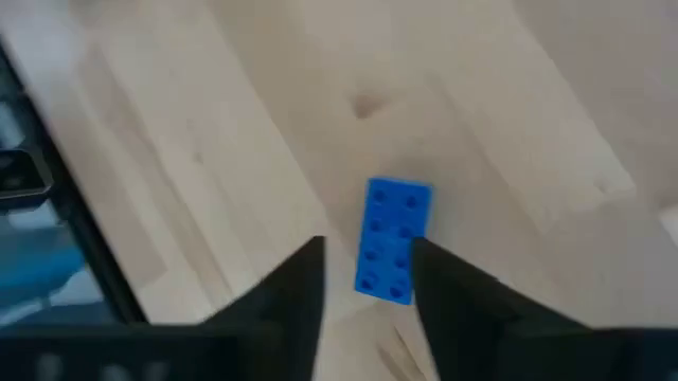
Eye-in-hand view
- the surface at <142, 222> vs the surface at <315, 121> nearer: the surface at <315, 121>
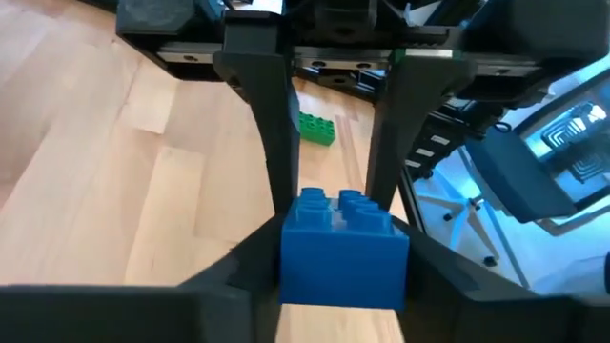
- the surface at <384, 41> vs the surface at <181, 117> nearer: the surface at <384, 41>
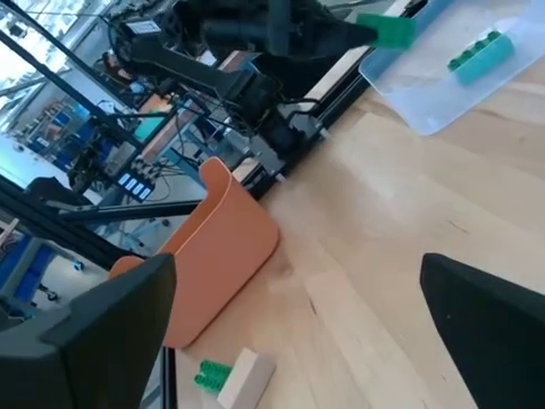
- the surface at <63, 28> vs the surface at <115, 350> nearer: the surface at <115, 350>
